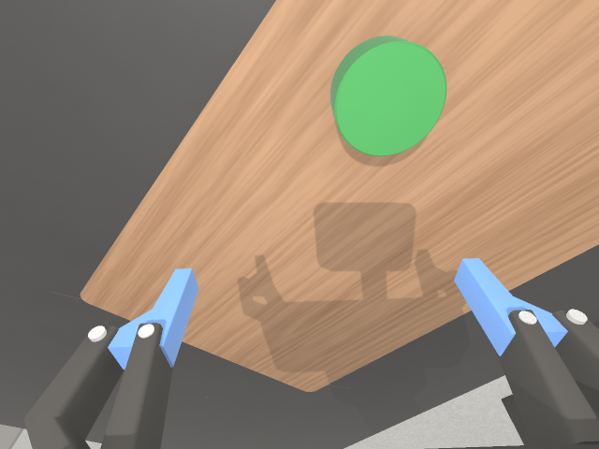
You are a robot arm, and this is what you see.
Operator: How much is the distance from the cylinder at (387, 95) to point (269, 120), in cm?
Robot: 7.0
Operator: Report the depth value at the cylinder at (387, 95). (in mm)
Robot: 146
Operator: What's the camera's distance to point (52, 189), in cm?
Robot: 20.7
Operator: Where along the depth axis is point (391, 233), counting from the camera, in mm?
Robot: 232
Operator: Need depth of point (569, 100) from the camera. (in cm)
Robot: 17.4
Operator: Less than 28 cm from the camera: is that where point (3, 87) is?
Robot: Yep.
